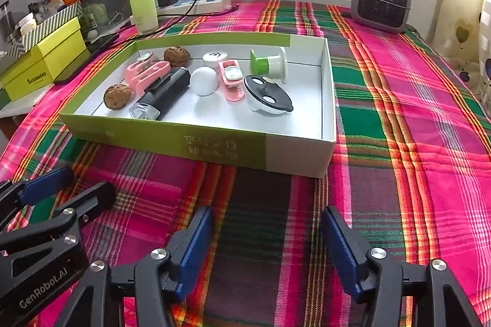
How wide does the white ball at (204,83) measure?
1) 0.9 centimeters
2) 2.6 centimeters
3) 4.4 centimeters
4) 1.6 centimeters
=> 2) 2.6 centimeters
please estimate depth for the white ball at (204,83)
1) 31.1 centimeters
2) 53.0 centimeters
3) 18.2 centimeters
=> 3) 18.2 centimeters
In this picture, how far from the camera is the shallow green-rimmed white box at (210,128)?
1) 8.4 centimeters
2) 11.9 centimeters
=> 2) 11.9 centimeters
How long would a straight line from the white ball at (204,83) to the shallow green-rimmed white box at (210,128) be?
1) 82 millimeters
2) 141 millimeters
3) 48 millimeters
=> 1) 82 millimeters
